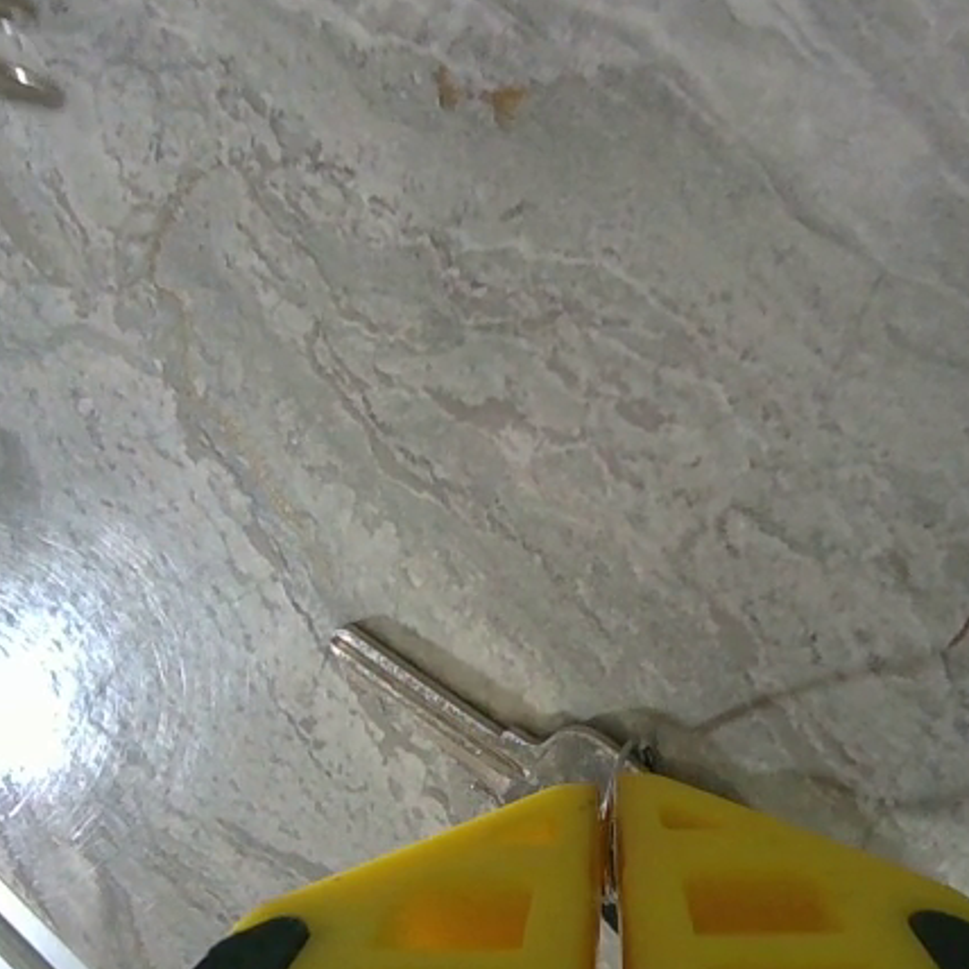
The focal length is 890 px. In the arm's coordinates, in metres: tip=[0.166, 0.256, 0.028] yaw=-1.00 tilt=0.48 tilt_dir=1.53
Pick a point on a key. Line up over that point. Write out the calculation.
Key: at (517, 764)
Going straight down, the gripper lands at: (656, 758)
Error right in the picture ≈ -0.019 m
Error up in the picture ≈ -0.005 m
Picture right, in the arm's axes = (cos(yaw), sin(yaw)) = (cos(-1.00), sin(-1.00)) = (0.540, -0.841)
Picture up, in the arm's axes = (-sin(yaw), cos(yaw)) = (0.841, 0.540)
Move = error right × picture right + error up × picture up = -0.019 × (0.540, -0.841) + (-0.005) × (0.841, 0.540) = (-0.014, 0.013) m
Target = tip + move = (0.166, 0.256) + (-0.014, 0.013) = (0.152, 0.269) m
Distance to move = √((-0.014)² + 0.013²) = 0.019 m
Lined up already (within 0.02 m)? 0.019 < 0.02, so yes
